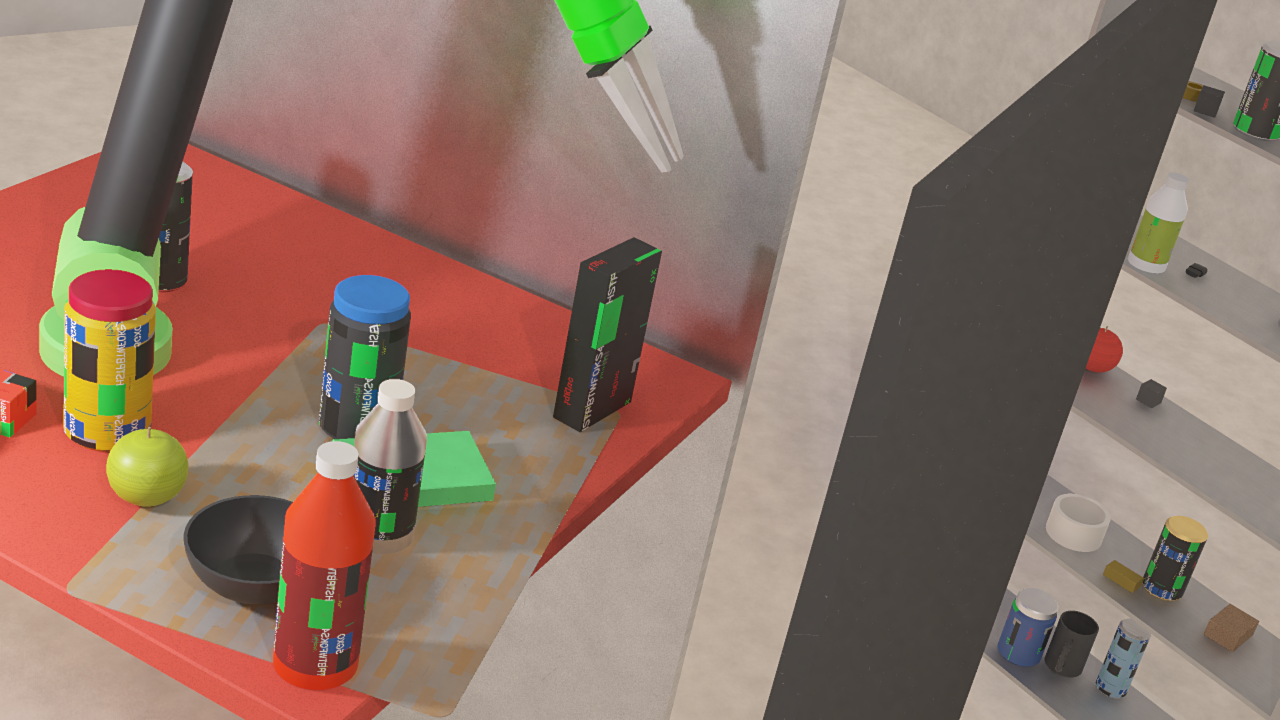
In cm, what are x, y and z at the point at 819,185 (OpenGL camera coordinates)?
(46.3, 45.0, -448.9)

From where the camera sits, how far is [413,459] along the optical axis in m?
1.471

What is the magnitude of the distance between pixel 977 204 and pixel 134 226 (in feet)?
3.005

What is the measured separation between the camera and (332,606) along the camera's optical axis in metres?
1.312

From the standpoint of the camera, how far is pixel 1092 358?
2.746m

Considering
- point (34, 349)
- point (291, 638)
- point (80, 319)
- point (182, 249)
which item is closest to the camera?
point (291, 638)

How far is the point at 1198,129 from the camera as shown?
4402 millimetres

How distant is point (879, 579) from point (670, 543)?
0.896 m

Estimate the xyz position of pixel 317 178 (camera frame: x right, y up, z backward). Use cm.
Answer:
(-38.4, 21.6, -207.3)

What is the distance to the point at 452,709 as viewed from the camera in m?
1.361

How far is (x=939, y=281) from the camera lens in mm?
945

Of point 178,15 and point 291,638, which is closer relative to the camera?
point 291,638

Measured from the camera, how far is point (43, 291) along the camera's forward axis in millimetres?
1780

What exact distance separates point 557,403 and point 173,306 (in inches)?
16.44

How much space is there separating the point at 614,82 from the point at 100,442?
0.575 m

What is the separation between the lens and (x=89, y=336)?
1.500 m

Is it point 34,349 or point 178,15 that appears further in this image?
point 34,349
